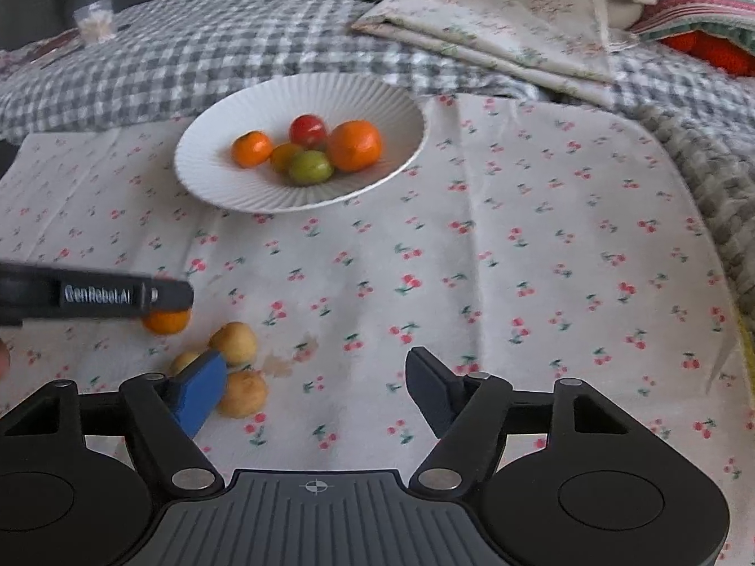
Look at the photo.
The larger orange near (x=356, y=144): how wide? Report lengths in cm. Use a full sentence. Answer: To fit around the larger orange near (x=356, y=144), the fingers should spread 4.2cm.
Depth comparison between the larger orange near (x=356, y=144) and the white ribbed bowl near (x=337, y=98): which is farther? Use a full sentence. Answer: Of the larger orange near (x=356, y=144) and the white ribbed bowl near (x=337, y=98), the more remote from the camera is the white ribbed bowl.
please estimate depth for the red tomato near (x=309, y=131)
Report lengths in cm. Use a full sentence. Answer: Judging by eye, the red tomato near (x=309, y=131) is 34.8cm from the camera.
